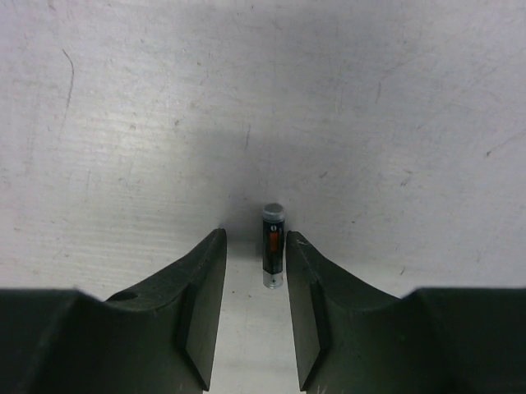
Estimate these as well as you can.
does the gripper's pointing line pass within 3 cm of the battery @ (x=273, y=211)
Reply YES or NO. YES.
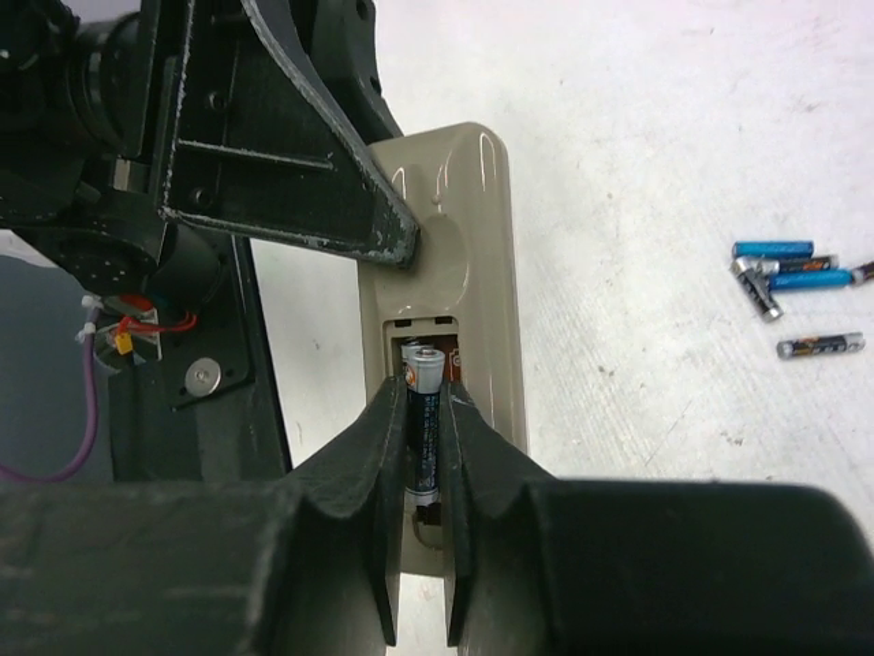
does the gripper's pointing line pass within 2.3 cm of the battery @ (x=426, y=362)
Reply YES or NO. YES.
